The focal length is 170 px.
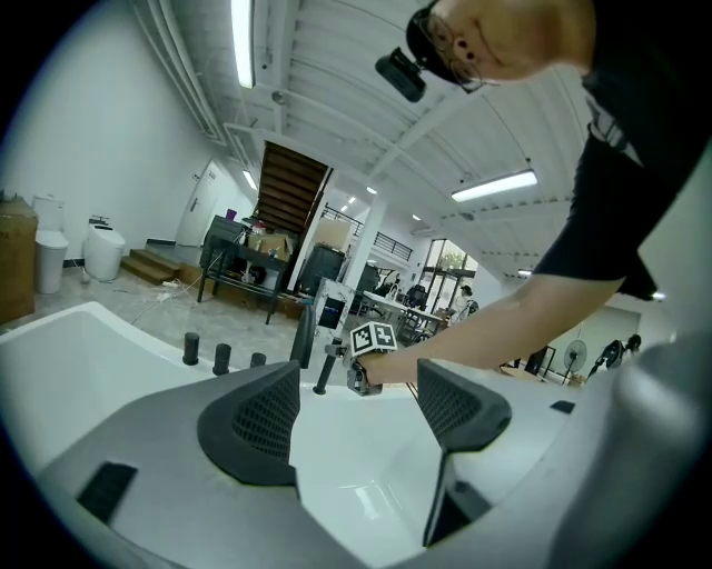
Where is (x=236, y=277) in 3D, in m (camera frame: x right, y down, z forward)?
(-1.802, -0.070, 2.134)

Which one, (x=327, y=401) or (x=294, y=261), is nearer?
(x=327, y=401)

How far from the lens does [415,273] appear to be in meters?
6.042

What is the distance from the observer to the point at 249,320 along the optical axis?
1.883m

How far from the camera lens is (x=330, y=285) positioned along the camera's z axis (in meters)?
2.279

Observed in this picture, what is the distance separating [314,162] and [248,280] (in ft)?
7.925

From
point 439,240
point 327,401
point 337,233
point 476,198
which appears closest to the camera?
point 327,401

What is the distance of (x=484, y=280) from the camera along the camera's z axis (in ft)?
17.995

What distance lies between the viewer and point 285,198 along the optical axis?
3.406 metres

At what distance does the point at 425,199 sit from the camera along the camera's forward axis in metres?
3.086

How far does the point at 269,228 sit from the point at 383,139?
3.399m

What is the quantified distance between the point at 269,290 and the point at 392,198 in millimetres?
2681

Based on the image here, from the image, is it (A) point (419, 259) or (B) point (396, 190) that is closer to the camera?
(B) point (396, 190)

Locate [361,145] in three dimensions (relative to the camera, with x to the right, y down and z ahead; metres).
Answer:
(0.015, -2.129, 2.181)

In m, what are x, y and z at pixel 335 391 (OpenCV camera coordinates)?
(-0.086, 0.384, 0.523)

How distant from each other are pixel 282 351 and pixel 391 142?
273.5 centimetres

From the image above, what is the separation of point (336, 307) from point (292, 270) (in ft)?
3.826

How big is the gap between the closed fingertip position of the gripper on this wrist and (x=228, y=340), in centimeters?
181.9

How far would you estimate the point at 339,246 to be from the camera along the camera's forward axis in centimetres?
413.4

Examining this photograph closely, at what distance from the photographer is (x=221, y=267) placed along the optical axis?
2.074 m

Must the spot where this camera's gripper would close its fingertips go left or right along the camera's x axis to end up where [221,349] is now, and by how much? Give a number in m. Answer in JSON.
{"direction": "left", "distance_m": 0.381}

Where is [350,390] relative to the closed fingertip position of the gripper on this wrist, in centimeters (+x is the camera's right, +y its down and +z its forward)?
(-4.1, 34.7, 44.6)

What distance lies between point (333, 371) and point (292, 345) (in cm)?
57.2

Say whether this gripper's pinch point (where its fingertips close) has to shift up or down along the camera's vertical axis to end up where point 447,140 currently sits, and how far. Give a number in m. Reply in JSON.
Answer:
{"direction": "up", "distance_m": 1.791}

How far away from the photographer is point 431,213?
11.014 feet

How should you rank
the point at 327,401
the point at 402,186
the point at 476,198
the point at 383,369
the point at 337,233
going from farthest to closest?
1. the point at 337,233
2. the point at 402,186
3. the point at 476,198
4. the point at 327,401
5. the point at 383,369
